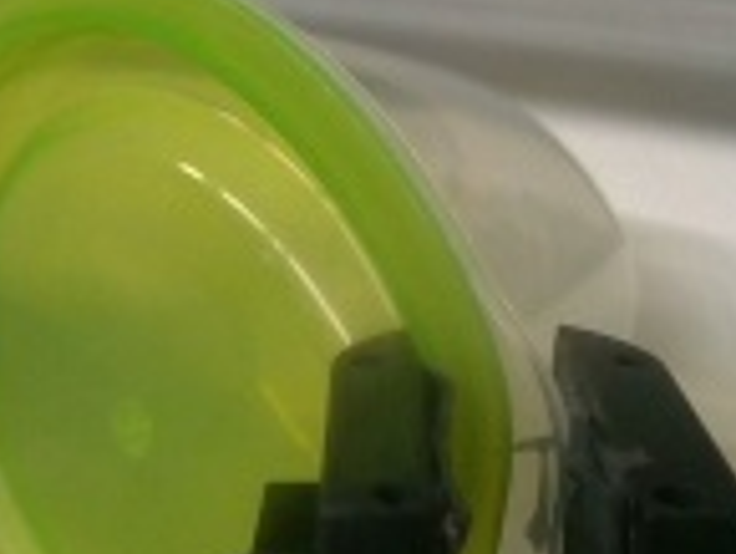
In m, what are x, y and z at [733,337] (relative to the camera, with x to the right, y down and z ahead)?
(0.057, 0.010, 0.171)

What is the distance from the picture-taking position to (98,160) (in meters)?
0.133

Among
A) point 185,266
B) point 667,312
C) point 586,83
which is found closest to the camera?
point 185,266

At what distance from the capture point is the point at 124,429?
0.463 ft

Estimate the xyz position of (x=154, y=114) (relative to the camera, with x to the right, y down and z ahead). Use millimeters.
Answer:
(-24, -18, 126)

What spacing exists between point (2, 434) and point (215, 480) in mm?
42

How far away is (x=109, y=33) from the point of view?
0.123m

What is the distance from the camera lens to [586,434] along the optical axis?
3.43 inches

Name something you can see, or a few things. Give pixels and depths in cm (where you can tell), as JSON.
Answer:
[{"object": "lid", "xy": [144, 348], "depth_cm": 13.6}, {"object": "tub", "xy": [525, 185]}]

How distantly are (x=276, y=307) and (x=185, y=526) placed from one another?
37mm

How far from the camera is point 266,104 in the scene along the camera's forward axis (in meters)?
0.104

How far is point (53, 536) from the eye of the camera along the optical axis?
0.156 m

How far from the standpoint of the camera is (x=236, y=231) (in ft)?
0.399

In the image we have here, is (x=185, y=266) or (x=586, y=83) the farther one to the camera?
(x=586, y=83)

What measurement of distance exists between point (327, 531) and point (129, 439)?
0.237 feet

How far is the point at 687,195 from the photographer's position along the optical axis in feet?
0.632

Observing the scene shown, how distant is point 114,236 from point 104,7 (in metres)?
0.030
